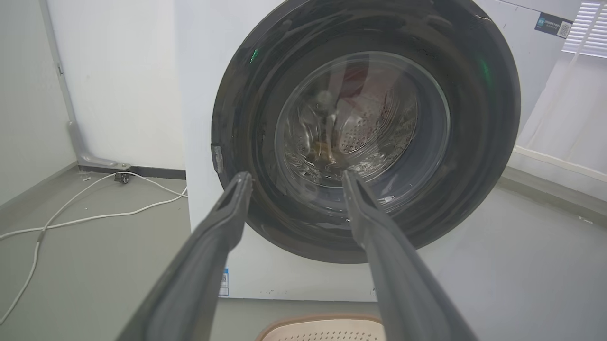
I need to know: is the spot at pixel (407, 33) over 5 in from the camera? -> Yes
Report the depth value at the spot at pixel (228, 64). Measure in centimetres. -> The z-distance from the camera to the spot at pixel (228, 64) is 31.1 cm.
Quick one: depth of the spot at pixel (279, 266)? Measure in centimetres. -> From the viewpoint of this photo, the spot at pixel (279, 266) is 54.3 cm away.
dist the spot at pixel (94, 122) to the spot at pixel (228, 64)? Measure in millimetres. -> As the crow flies, the spot at pixel (94, 122) to the spot at pixel (228, 64) is 1004 mm.
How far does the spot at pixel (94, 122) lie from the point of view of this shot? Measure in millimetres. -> The camera is separated from the spot at pixel (94, 122) by 942 mm.
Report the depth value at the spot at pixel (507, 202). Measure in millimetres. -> The z-distance from the camera to the spot at pixel (507, 202) is 1231 mm.
